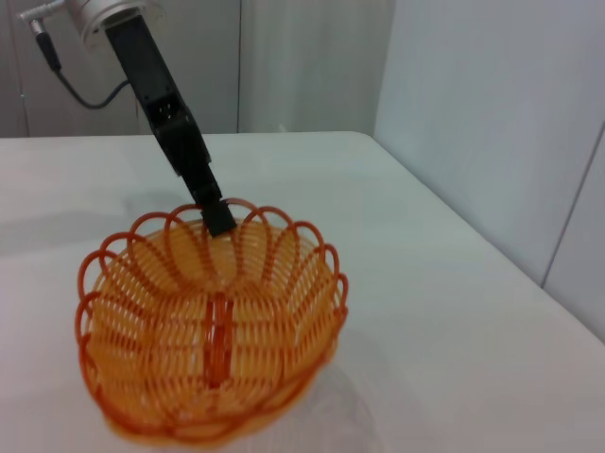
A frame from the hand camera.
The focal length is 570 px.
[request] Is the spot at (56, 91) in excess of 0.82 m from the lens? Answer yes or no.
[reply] yes
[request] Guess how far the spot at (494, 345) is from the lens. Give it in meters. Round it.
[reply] 0.50
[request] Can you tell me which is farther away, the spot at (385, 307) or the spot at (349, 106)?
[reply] spot at (349, 106)
